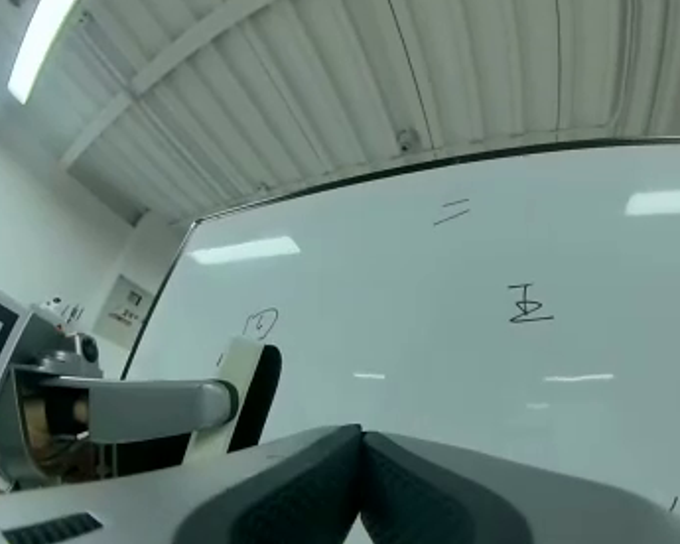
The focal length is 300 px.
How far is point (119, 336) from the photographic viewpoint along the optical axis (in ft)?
7.623

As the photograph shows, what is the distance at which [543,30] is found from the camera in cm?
96.4

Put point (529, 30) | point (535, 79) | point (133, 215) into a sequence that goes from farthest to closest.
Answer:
point (133, 215)
point (535, 79)
point (529, 30)

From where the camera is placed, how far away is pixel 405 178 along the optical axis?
471mm

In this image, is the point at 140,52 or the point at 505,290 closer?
the point at 505,290

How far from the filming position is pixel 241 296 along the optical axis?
482mm

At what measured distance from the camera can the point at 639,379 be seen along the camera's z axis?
184 mm

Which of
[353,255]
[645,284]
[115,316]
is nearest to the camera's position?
[645,284]

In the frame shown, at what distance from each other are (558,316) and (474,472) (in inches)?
10.50

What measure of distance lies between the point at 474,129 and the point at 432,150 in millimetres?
278

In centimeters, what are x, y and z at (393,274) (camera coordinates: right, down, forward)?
(6.8, 0.4, 37.5)

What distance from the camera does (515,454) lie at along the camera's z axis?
208 millimetres

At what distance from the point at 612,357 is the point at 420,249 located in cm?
25.2

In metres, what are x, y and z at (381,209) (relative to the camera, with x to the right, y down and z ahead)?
(0.063, -0.097, 0.454)

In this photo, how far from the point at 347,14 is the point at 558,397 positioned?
1618 millimetres

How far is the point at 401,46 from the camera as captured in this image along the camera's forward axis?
1.224 m

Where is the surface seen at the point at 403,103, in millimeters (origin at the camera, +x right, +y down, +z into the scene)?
(325, -914, 1471)

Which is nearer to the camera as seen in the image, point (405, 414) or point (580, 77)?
point (405, 414)

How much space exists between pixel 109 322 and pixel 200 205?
1297 mm

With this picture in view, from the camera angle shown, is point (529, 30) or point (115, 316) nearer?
point (529, 30)

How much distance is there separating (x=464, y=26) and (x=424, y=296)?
1.443 metres

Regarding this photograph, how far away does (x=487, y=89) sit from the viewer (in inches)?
50.87

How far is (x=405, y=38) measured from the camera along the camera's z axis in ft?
3.895
